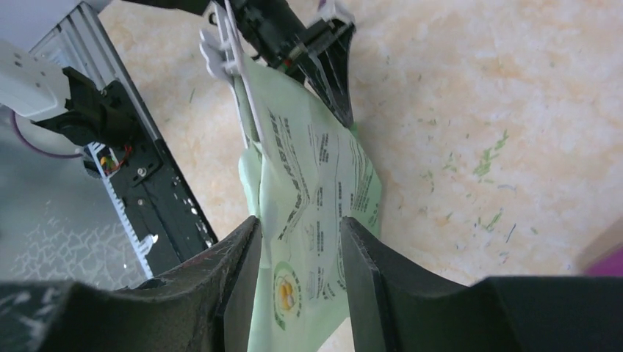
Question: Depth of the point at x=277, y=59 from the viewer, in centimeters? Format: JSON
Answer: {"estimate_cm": 31.5}

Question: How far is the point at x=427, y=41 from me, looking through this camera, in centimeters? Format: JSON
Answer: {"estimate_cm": 43.1}

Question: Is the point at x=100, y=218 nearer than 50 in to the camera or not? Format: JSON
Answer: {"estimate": true}

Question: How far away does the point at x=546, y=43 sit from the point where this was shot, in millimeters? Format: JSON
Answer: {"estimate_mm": 389}

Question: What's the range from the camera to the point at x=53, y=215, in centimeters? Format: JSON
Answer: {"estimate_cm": 57.1}

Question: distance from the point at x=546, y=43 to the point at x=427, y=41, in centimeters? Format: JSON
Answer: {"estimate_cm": 14.2}

